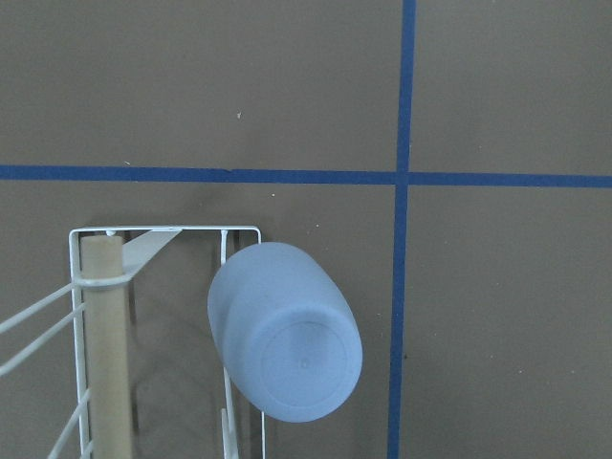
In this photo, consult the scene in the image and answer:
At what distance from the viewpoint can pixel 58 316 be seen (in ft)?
1.07

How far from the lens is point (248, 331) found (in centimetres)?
19.5

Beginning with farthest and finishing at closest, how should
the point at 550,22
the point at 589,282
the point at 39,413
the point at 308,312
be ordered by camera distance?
the point at 589,282 → the point at 550,22 → the point at 39,413 → the point at 308,312

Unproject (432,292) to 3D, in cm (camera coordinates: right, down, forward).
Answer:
(10.4, 5.0, 36.4)

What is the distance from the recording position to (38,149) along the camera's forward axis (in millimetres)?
311

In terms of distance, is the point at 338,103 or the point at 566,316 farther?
the point at 566,316

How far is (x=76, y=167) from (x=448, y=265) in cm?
29.4

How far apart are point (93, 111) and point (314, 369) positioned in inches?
9.56

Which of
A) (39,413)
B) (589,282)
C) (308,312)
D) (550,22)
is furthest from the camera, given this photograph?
(589,282)

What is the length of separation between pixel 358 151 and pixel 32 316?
0.887 ft

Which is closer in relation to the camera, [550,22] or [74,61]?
[74,61]

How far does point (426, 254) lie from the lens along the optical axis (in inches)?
14.17

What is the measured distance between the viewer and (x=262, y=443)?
1.155ft

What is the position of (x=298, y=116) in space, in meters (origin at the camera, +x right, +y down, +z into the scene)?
(-0.005, -0.087, 0.333)

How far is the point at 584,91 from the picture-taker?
36.2cm

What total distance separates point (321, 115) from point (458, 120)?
0.360 ft

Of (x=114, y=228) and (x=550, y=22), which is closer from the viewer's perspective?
(x=114, y=228)

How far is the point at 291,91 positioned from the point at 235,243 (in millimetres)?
121

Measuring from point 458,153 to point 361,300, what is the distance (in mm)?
141

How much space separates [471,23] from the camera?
343mm

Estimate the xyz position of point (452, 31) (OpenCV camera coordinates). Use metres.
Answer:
(0.113, -0.154, 0.341)

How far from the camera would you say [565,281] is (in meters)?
0.38

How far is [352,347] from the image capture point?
19.9cm
